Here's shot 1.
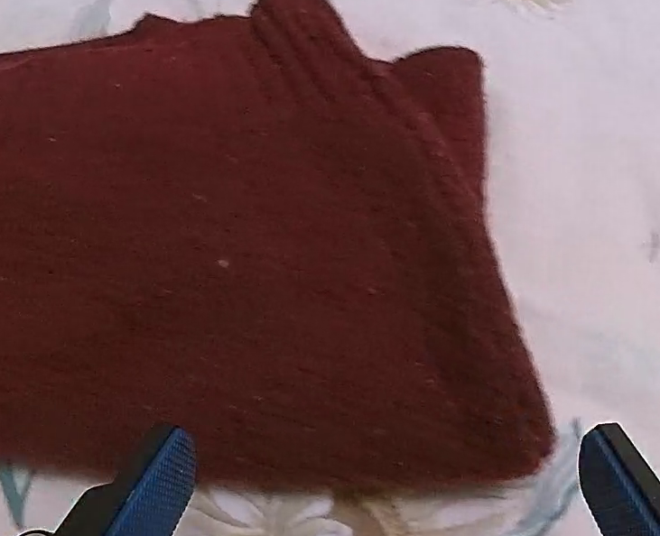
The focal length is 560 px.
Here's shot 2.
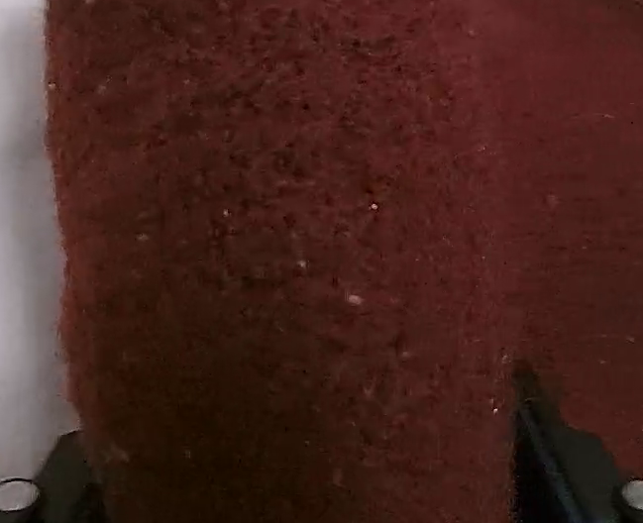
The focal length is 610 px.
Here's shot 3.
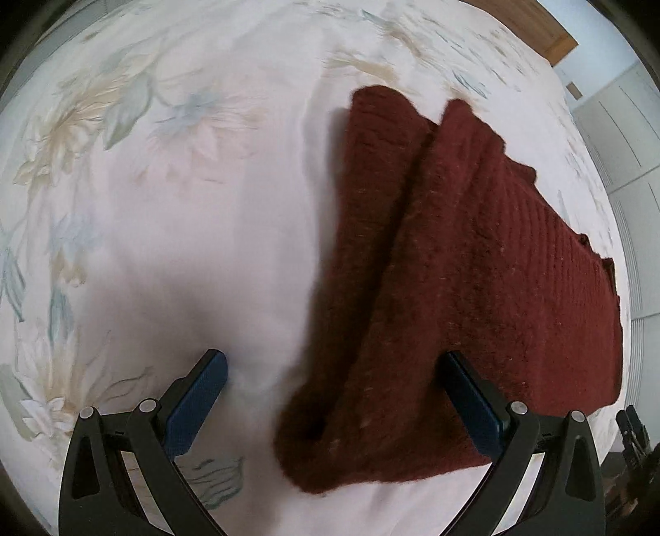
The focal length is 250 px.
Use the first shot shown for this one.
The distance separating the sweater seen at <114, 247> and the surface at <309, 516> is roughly 12.0 cm.
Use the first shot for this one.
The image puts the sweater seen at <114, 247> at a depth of 20.2 cm.
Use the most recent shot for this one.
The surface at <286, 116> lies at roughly 12.0 cm from the camera.
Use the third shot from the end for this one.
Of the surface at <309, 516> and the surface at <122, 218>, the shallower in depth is the surface at <309, 516>.
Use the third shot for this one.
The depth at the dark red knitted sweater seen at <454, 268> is 11.4 cm.
